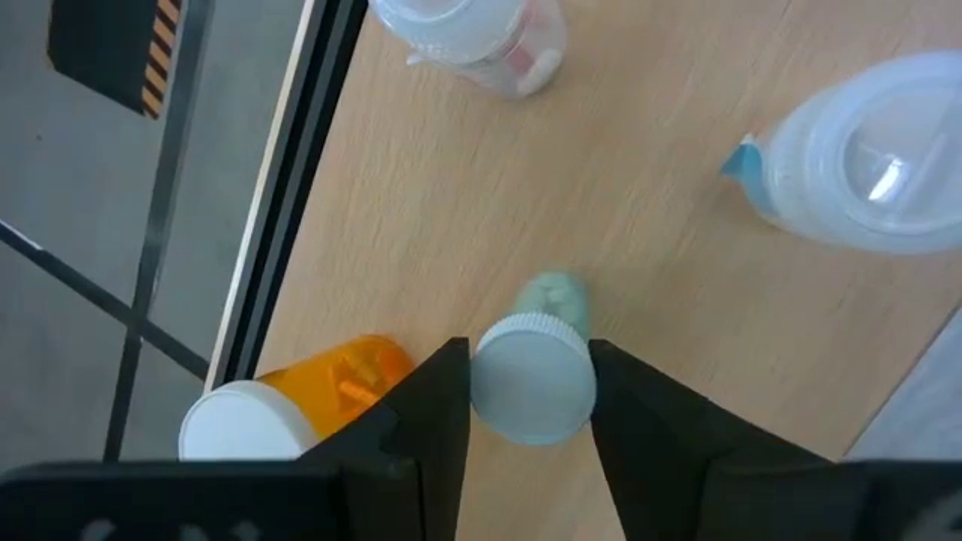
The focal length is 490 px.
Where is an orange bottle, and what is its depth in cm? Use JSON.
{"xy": [308, 394], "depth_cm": 13.5}
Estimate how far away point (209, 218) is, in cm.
135.5
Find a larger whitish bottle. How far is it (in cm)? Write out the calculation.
Pixel: (871, 151)
Opposite edges: (841, 83), (841, 245)
Apparent span = 245 − 83 = 162 px
Actual span ≈ 2.8 cm
Distance from the camera = focal length × actual span ÷ apparent span = 490 × 2.8 ÷ 162 = 8.5 cm
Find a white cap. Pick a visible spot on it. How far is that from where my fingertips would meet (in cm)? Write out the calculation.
Where the fingertips would meet: pixel (530, 360), depth ≈ 11.0 cm
White cap: pixel (529, 382), depth ≈ 9.7 cm
Forward = object depth − fingertip depth = 9.7 − 11.0 = -1.3 cm
Right of the fingertips ≈ -0.1 cm
Down from the fingertips ≈ 0.2 cm
Total distance = √(forward² + right² + down²) = √((-1.3)² + (-0.1)² + 0.2²) = 1.3 cm
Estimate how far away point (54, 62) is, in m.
1.472
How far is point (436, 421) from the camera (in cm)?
6.9
